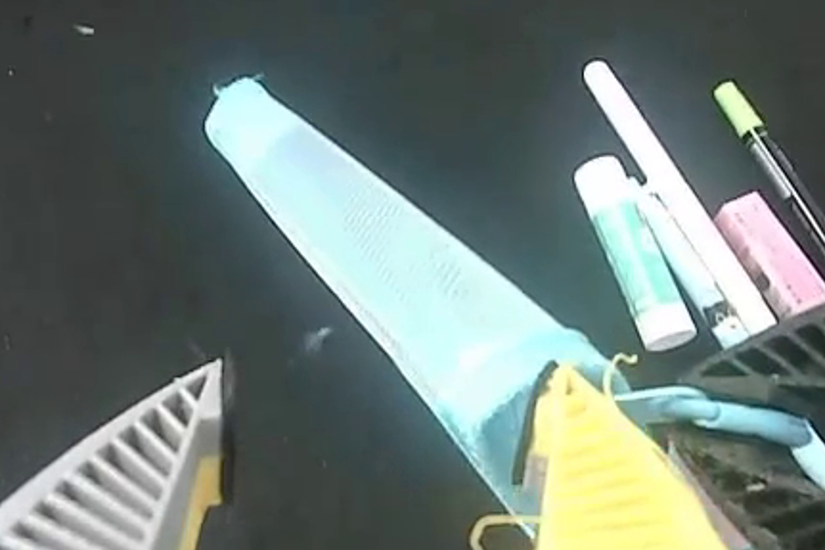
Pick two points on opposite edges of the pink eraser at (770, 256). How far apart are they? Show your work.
Actual size ≈ 1.8 cm
Opposite edges: (749, 271), (793, 241)
Size in the image = √((793 - 749)² + (271 - 241)²) = 53 px
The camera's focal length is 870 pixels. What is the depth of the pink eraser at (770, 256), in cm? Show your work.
Distance from the camera = focal length × actual size / size in the image = 870 × 1.8 / 53 = 29.5 cm
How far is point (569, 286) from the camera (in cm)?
32.4
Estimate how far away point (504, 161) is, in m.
0.354
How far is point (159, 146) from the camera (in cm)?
38.1
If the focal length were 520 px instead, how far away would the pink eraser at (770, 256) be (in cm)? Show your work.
Distance from the camera = focal length × actual size / size in the image = 520 × 1.8 / 53 = 17.7 cm
